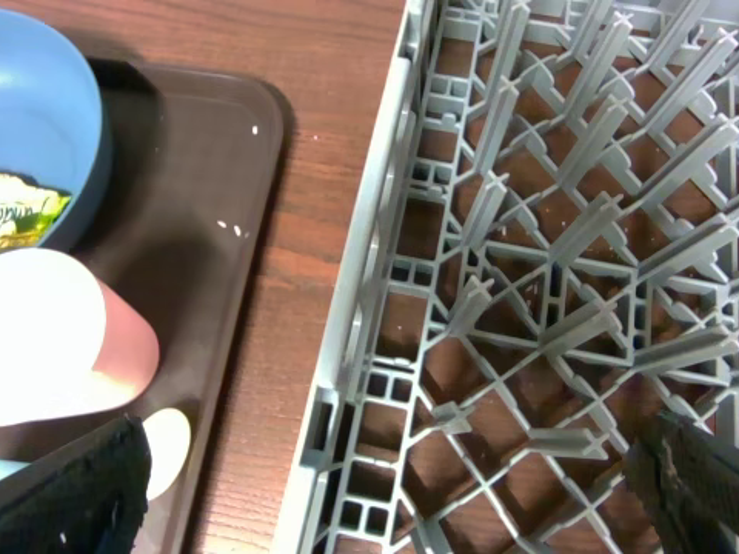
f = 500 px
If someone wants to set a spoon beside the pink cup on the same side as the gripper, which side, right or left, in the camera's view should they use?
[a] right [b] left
[a] right
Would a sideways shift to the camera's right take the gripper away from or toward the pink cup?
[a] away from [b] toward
[a] away from
